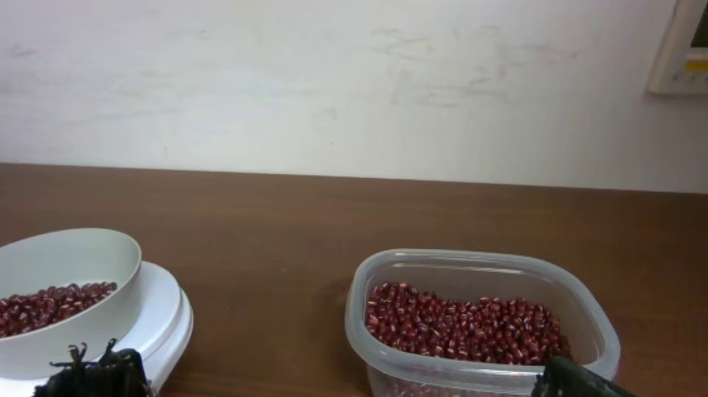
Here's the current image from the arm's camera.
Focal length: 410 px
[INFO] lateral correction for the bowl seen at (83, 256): left
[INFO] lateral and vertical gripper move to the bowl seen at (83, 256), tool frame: 20.8cm to the left, 8.3cm down
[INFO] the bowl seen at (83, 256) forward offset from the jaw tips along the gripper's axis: 20.5cm
